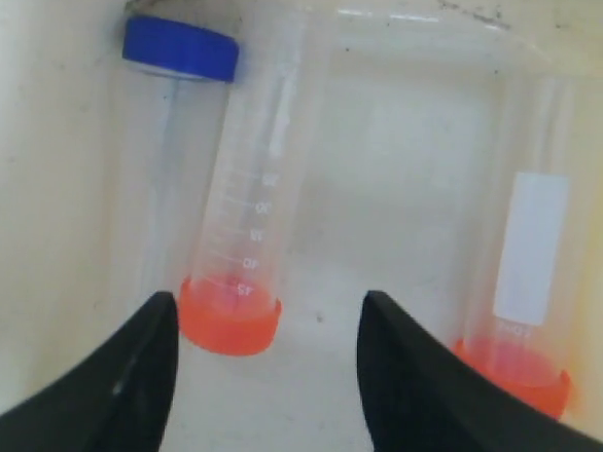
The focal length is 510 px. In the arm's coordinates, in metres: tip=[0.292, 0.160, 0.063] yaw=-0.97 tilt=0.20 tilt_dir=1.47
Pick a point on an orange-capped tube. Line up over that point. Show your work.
Orange-capped tube: at (231, 324)
Where the gripper would land: (293, 250)
Gap right in the picture ≈ -0.016 m
Gap up in the picture ≈ -0.017 m
Picture right, in the arm's axes = (cos(yaw), sin(yaw)) = (cos(-0.97), sin(-0.97)) = (0.565, -0.825)
Picture up, in the arm's axes = (-sin(yaw), cos(yaw)) = (0.825, 0.565)
Move = gap right × picture right + gap up × picture up = -0.016 × (0.565, -0.825) + (-0.017) × (0.825, 0.565) = (-0.023, 0.004) m
Target = tip + move = (0.292, 0.160) + (-0.023, 0.004) = (0.269, 0.164) m
Distance to move = √((-0.023)² + 0.004²) = 0.023 m
Already lined up (within 0.02 m)? 0.023 ≥ 0.02, so no
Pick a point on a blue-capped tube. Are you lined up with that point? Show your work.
Blue-capped tube: at (181, 49)
Where the gripper would land: (293, 250)
Gap right in the picture ≈ -0.031 m
Gap up in the picture ≈ 0.065 m
Picture right, in the arm's axes = (cos(yaw), sin(yaw)) = (cos(-0.97), sin(-0.97)) = (0.565, -0.825)
Picture up, in the arm's axes = (-sin(yaw), cos(yaw)) = (0.825, 0.565)
Move = gap right × picture right + gap up × picture up = -0.031 × (0.565, -0.825) + 0.065 × (0.825, 0.565) = (0.036, 0.062) m
Target = tip + move = (0.292, 0.160) + (0.036, 0.062) = (0.328, 0.222) m
Distance to move = √(0.036² + 0.062²) = 0.072 m
Lined up (within 0.02 m)? 0.072 ≥ 0.02, so no
